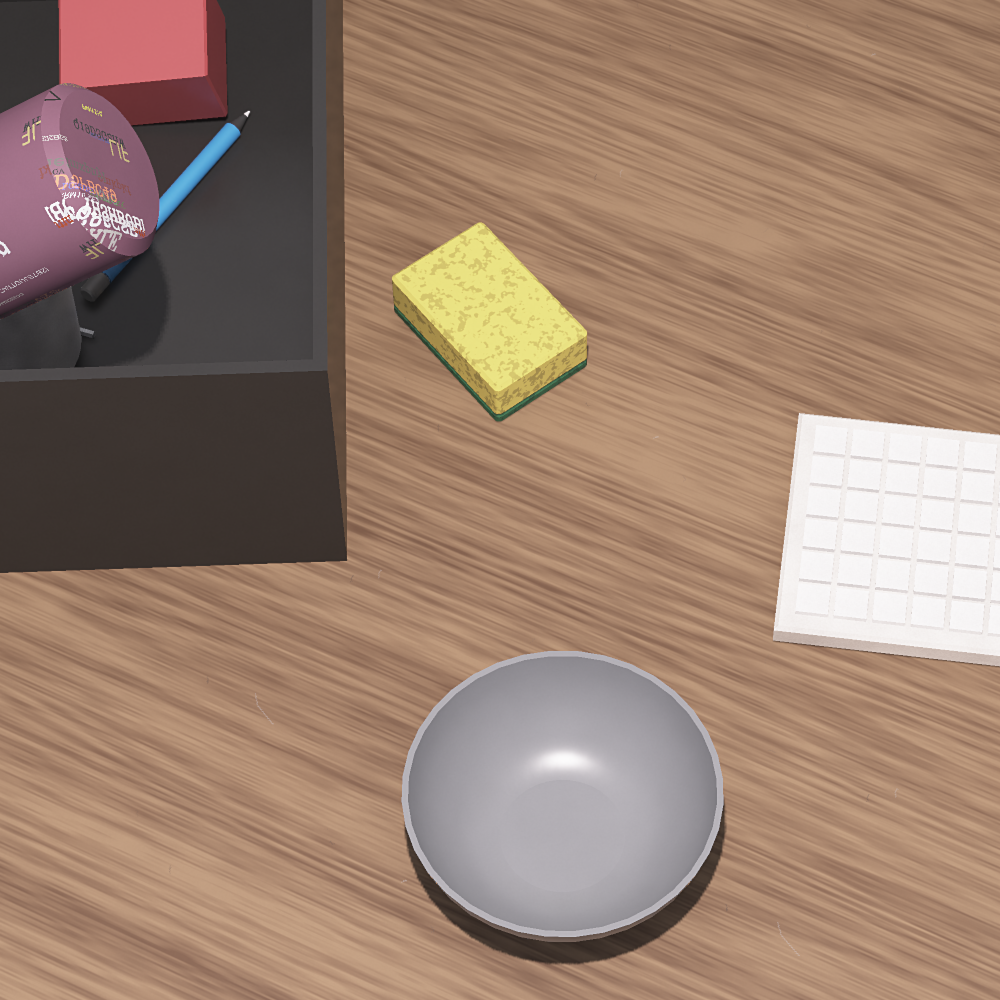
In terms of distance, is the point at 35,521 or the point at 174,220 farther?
the point at 174,220

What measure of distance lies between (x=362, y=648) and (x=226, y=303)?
22.3 centimetres

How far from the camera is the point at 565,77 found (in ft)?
6.334

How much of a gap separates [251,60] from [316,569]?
331 millimetres

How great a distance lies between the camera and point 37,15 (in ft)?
6.421

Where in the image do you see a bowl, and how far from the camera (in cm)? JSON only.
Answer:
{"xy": [562, 795], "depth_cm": 168.8}

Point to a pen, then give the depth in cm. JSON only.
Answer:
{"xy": [175, 195], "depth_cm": 187.6}

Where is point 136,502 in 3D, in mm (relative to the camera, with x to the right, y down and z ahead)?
(-178, 1, 1714)

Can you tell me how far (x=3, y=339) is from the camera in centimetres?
176.3

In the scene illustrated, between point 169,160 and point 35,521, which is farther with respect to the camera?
point 169,160

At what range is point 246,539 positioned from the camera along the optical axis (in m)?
1.746

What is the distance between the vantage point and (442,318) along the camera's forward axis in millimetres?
1807

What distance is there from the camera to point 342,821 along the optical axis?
1687mm

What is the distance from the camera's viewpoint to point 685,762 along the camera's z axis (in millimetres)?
1669

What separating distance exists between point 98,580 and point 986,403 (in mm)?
466

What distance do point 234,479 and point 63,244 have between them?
156 millimetres

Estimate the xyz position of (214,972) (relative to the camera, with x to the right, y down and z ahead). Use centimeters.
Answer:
(-13.4, 22.2, 164.6)

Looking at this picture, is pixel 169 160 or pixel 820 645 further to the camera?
pixel 169 160

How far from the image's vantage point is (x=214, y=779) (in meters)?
1.701
